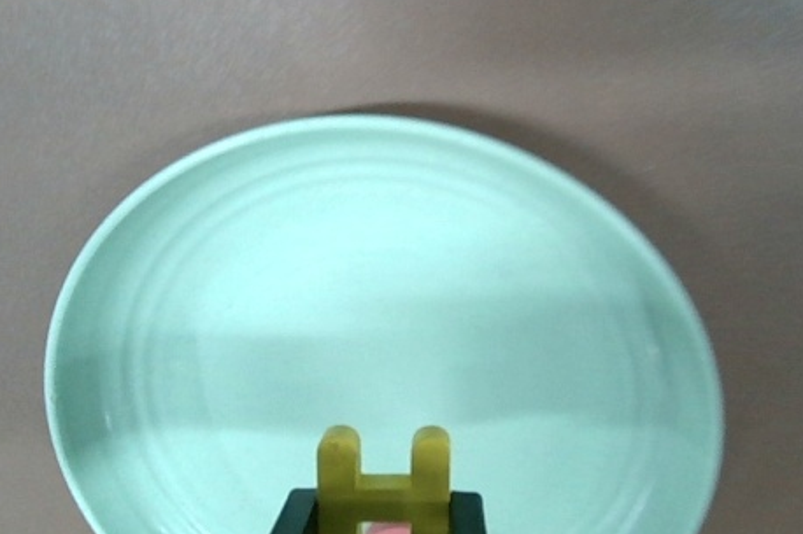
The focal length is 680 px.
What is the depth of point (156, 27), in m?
0.184
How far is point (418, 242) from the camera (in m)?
0.197
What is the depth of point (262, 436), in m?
0.229
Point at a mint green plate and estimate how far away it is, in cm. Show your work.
Position in the image: (383, 275)
Opposite edges: (46, 354), (712, 362)
Apparent size = √((712 - 46)² + (362 - 354)²) = 666 px
Real size ≈ 18.7 cm
Depth = focal length · real size / apparent size = 680 · 18.7 / 666 = 19.1 cm
